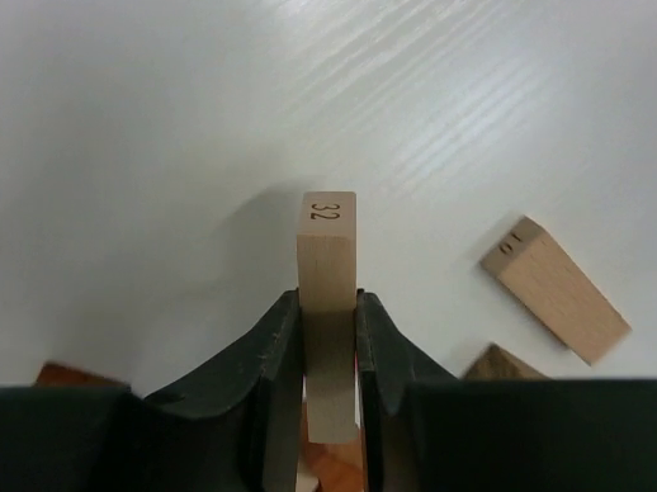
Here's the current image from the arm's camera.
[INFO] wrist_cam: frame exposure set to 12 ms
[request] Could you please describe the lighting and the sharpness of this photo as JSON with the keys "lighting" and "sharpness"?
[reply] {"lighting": "fairly dim, with soft reflections on the pale surface", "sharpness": "somewhat soft and slightly blurry"}
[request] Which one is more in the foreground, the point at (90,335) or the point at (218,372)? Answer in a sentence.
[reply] The point at (218,372) is in front.
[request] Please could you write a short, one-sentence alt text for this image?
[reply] A dark gripper holds a numbered wooden block above a pale surface where other blocks lie.
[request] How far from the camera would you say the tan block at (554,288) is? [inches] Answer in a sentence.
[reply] The camera is 7.4 inches from the tan block at (554,288).
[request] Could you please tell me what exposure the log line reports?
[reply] 12 ms
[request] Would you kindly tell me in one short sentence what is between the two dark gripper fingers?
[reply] A pale wooden block marked 32 is between the gripper fingers.
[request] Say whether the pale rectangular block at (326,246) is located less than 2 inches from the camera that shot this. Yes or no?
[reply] No
